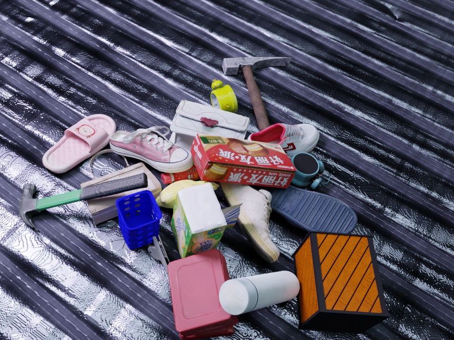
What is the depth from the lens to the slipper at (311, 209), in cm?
108.3
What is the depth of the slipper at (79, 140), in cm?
115.0
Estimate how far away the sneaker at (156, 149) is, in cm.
110.3
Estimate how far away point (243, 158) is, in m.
1.033
